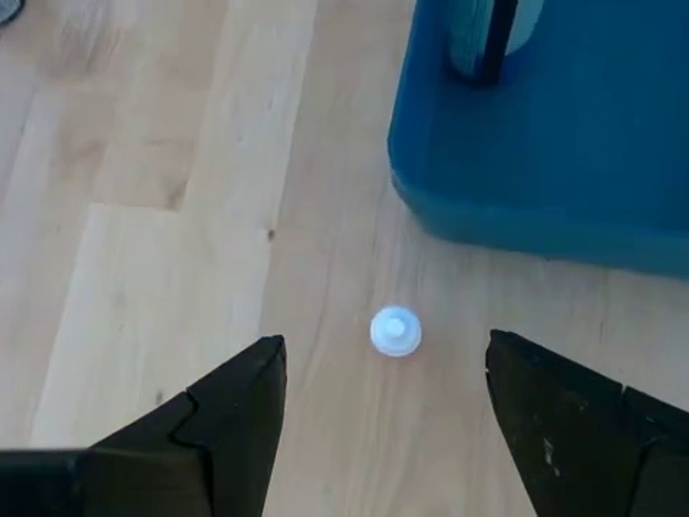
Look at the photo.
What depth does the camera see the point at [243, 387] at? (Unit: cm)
7.6 cm
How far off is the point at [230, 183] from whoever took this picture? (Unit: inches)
8.4 in
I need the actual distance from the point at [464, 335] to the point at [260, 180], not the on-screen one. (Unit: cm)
11.2 cm
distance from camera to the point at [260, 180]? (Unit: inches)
8.4 in
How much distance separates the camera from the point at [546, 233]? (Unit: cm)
14.8 cm
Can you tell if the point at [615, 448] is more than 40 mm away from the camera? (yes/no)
yes
